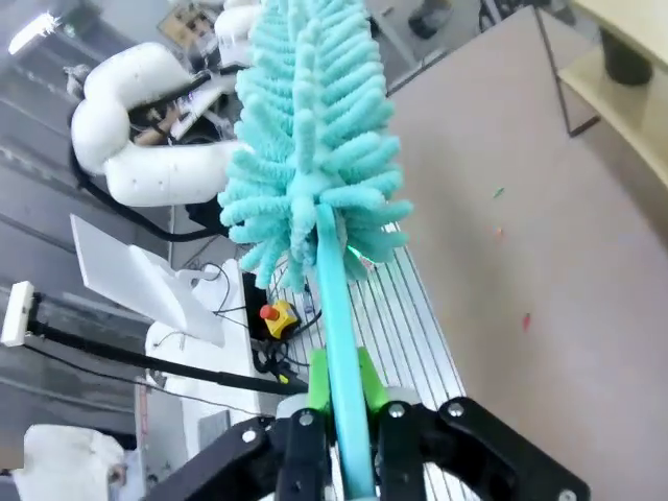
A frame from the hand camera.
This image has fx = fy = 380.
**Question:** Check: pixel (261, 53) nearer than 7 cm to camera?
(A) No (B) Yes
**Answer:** (A) No

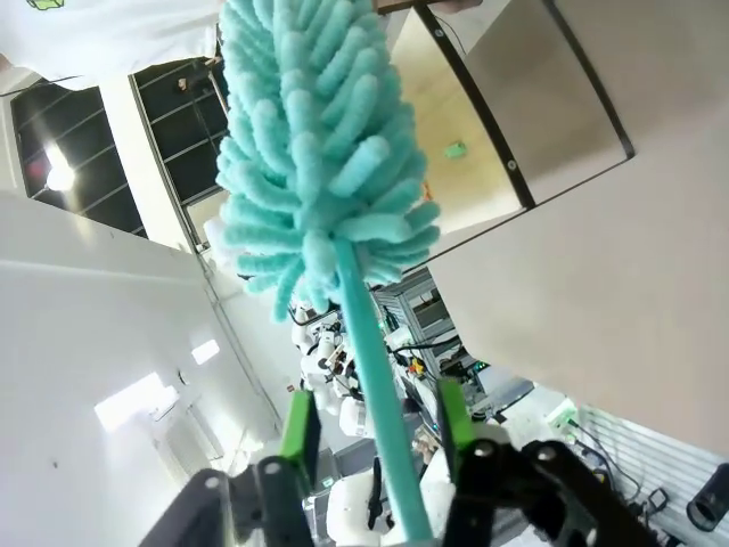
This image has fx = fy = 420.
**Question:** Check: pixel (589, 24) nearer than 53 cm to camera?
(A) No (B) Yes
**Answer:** (B) Yes

